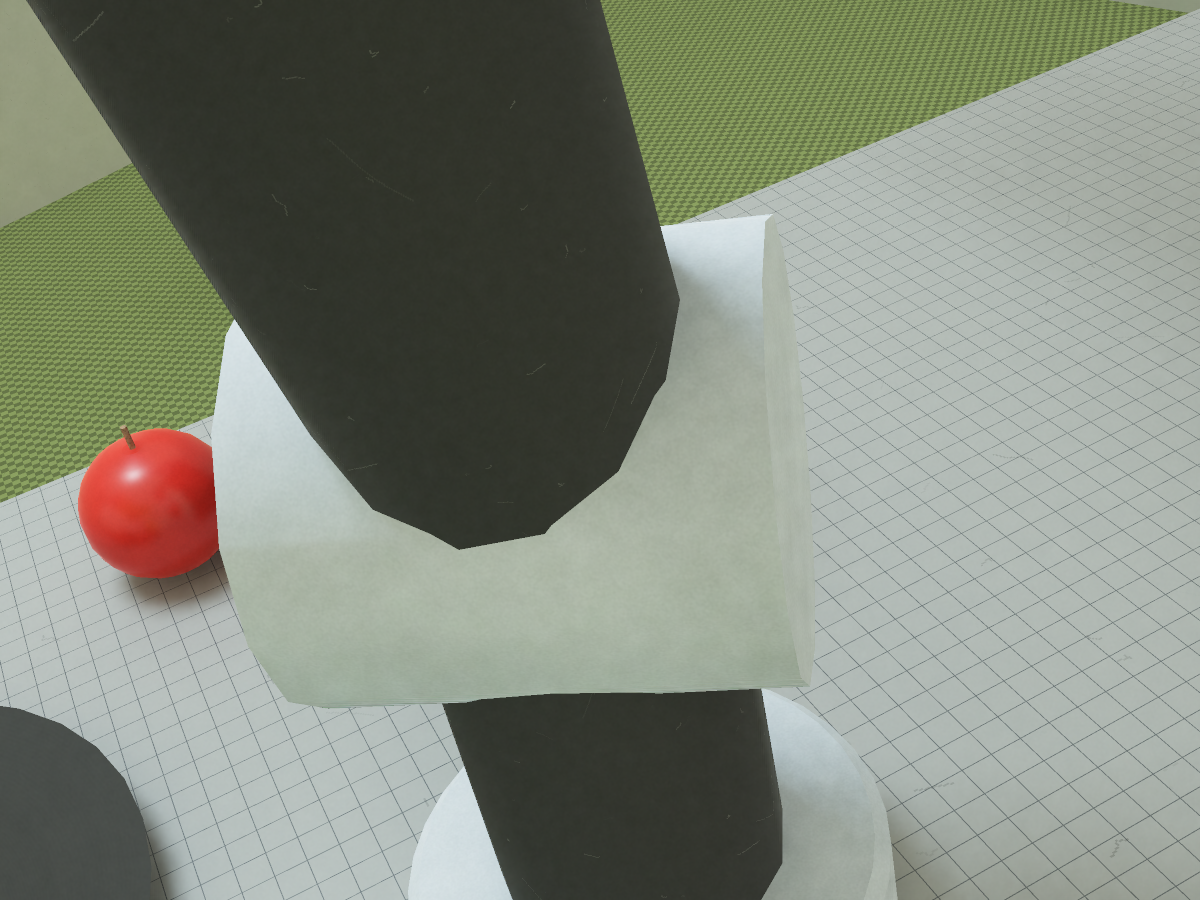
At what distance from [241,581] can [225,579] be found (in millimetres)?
310

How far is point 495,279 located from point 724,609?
0.294 feet

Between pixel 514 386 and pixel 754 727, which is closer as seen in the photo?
pixel 514 386

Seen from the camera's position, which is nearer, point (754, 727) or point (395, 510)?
point (395, 510)

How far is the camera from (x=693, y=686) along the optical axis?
0.321 metres

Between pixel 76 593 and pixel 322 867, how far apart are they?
0.655 feet

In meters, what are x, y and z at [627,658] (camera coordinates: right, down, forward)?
(0.006, 0.042, 0.307)

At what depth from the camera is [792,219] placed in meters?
0.751

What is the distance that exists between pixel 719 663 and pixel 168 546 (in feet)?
1.103

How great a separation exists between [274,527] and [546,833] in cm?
11.1

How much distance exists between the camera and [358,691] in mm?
325

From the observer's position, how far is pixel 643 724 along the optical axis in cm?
33.8

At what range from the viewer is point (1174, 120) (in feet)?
2.491

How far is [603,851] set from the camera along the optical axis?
36.1cm

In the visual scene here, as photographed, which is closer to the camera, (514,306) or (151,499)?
(514,306)

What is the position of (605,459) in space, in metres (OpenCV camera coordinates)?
(0.001, 0.002, 0.283)

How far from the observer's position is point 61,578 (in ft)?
2.055

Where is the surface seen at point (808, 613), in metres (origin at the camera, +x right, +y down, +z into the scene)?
(0.047, 0.037, 0.342)

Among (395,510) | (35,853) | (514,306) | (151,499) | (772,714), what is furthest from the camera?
(151,499)

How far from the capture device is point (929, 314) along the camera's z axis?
66.2 cm

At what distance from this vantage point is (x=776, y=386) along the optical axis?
0.305 meters

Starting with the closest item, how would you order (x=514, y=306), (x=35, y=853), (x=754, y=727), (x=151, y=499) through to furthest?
(x=514, y=306)
(x=754, y=727)
(x=35, y=853)
(x=151, y=499)

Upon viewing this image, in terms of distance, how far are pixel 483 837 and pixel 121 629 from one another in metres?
0.226
